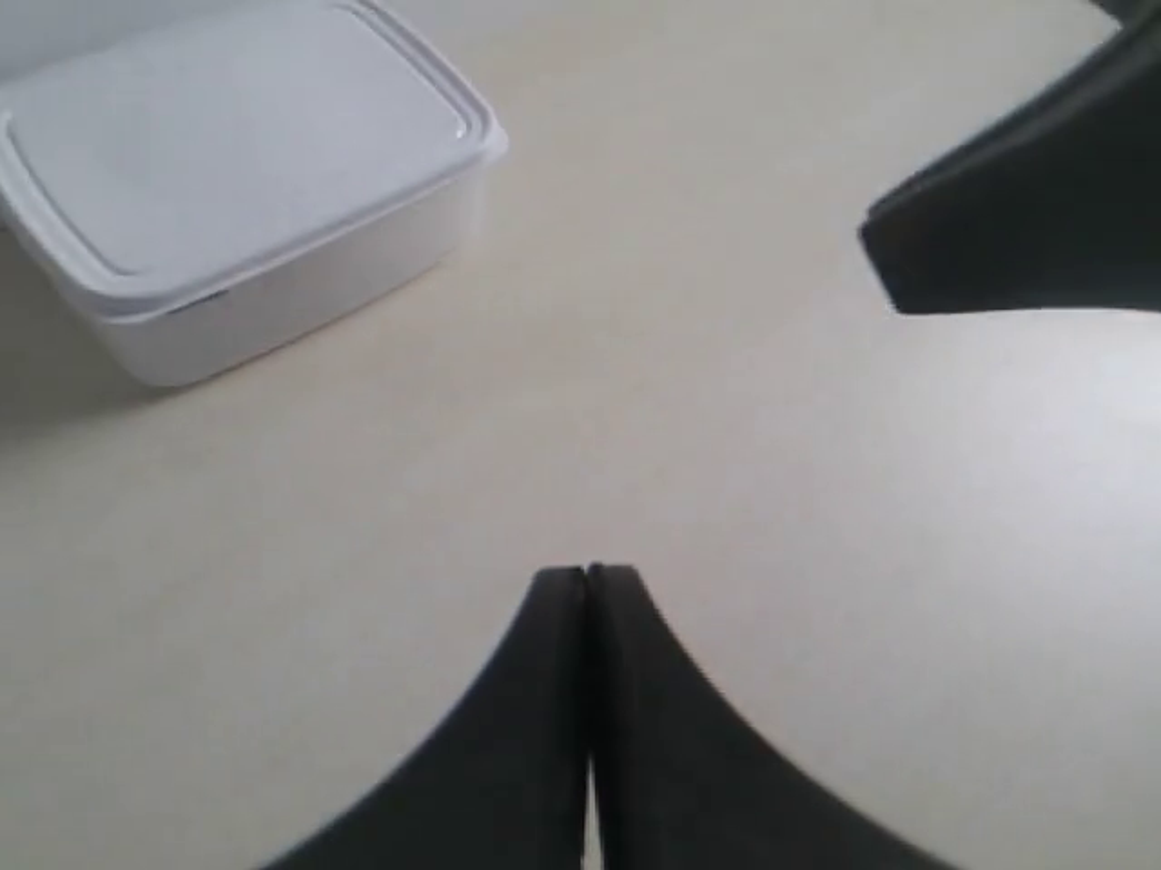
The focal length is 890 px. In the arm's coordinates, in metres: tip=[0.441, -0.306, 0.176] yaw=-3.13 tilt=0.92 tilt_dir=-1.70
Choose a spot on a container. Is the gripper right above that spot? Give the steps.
Container: at (236, 173)
Going straight down, the gripper lands at: (465, 816)
Offset right in the image: about -0.106 m
Offset up in the image: about 0.216 m
Image right, in the arm's axes = (cos(yaw), sin(yaw)) = (cos(-3.13), sin(-3.13)) = (-1.000, -0.012)
Image up, in the arm's axes = (-sin(yaw), cos(yaw)) = (0.012, -1.000)
Move = offset right * image right + offset up * image up = -0.106 * (-1.000, -0.012) + 0.216 * (0.012, -1.000) = (0.109, -0.215) m
Target = tip + move = (0.441, -0.306) + (0.109, -0.215) = (0.550, -0.521) m
Distance to move = sqrt(0.109^2 + (-0.215)^2) = 0.241 m
Lined up (within 0.02 m)? 0.241 >= 0.02, so no
